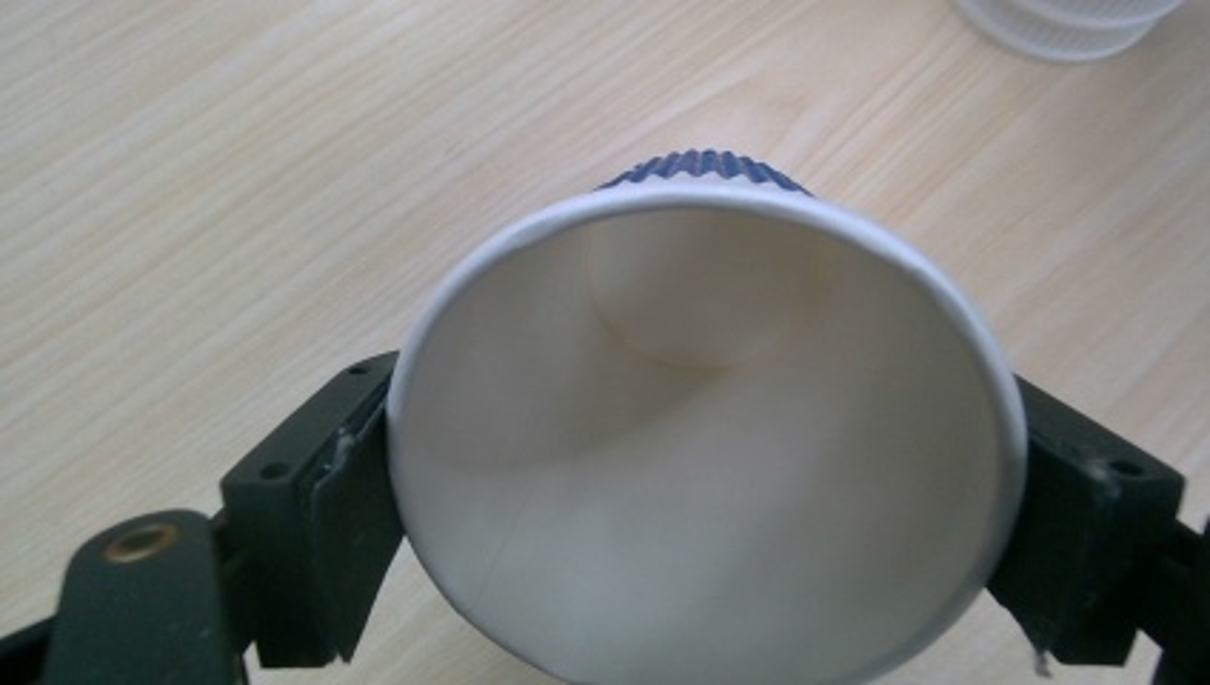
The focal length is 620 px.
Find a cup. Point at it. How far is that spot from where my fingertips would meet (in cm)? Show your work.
Where the fingertips would meet: pixel (658, 384), depth ≈ 11.4 cm
Cup: pixel (709, 423), depth ≈ 12.1 cm
Ahead = object depth − fingertip depth = 12.1 − 11.4 = 0.7 cm
Right of the fingertips ≈ 1.1 cm
Down from the fingertips ≈ 0.8 cm
Total distance = √(ahead² + right² + down²) = √(0.7² + 1.1² + 0.8²) = 1.5 cm
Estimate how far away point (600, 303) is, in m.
0.15
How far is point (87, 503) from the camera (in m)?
0.17
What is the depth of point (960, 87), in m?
0.21
